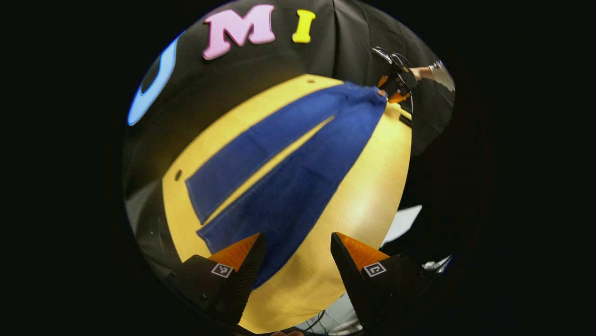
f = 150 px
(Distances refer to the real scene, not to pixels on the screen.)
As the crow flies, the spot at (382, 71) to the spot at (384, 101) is 60 centimetres.
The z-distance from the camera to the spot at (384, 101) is 45 centimetres.
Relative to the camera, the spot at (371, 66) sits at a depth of 65 centimetres.
